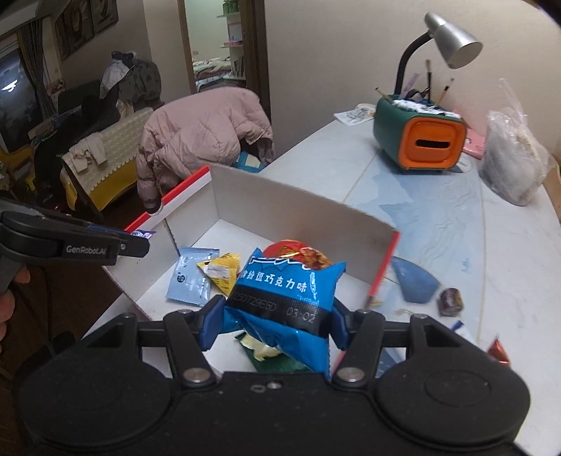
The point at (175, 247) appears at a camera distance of 36.6 centimeters.
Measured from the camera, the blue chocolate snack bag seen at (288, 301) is 11.9 centimeters away.
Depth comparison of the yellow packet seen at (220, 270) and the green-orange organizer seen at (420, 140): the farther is the green-orange organizer.
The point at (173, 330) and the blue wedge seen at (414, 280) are 34.9 centimeters apart.
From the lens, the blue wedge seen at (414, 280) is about 33.5 centimeters away.
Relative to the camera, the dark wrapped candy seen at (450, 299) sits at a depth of 28.1 centimeters.
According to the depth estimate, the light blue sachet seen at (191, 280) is 33.3 centimeters from the camera.
